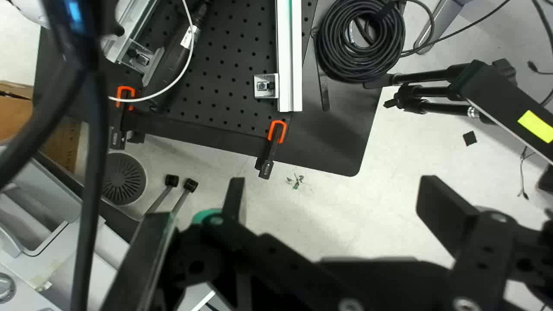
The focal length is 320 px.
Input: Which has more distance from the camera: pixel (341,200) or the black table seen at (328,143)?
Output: pixel (341,200)
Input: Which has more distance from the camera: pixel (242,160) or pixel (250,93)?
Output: pixel (242,160)
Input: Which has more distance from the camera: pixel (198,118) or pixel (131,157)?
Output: pixel (131,157)
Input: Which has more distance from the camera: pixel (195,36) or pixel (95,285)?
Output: pixel (95,285)
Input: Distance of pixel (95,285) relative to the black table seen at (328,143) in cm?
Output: 63.2 cm
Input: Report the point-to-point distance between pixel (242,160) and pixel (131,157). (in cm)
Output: 44.9 cm
